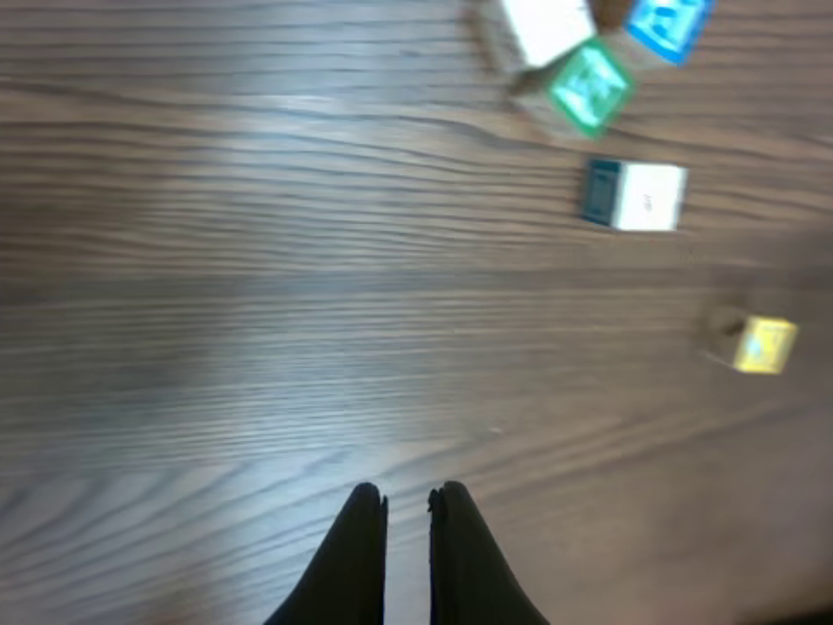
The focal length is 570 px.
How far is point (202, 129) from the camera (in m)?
0.218
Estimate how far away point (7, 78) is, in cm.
19.4
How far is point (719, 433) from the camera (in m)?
0.361
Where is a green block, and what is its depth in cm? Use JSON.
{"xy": [590, 89], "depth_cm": 22.7}
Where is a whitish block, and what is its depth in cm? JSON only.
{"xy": [636, 190], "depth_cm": 24.9}
